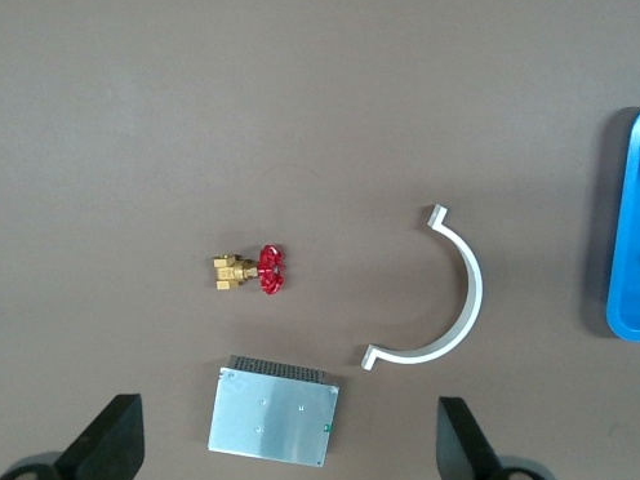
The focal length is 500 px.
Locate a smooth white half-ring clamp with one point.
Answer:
(474, 293)

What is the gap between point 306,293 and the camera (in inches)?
22.26

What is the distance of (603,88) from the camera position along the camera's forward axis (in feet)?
1.776

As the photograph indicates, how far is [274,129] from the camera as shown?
537mm

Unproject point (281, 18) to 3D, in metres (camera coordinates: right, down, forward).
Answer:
(-0.040, -0.232, 0.520)

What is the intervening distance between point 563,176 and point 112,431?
0.549 meters

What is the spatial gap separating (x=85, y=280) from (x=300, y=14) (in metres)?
0.371

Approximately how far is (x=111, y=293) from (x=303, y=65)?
0.328 m

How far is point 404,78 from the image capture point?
0.533 metres

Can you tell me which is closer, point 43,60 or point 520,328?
point 43,60

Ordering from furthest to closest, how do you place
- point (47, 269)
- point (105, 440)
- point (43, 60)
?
1. point (47, 269)
2. point (43, 60)
3. point (105, 440)

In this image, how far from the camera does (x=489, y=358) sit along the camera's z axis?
58.3 cm

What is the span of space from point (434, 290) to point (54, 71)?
47.4cm

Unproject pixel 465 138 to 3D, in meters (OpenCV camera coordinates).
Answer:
(0.159, -0.111, 0.545)

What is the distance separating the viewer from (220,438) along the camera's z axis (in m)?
0.548

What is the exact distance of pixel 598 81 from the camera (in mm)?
540

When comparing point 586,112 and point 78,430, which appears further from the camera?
point 78,430

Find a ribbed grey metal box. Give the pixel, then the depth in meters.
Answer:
[272,409], 0.544 meters

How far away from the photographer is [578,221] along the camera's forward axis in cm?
56.3

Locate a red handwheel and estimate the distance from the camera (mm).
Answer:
(254, 271), 532 mm
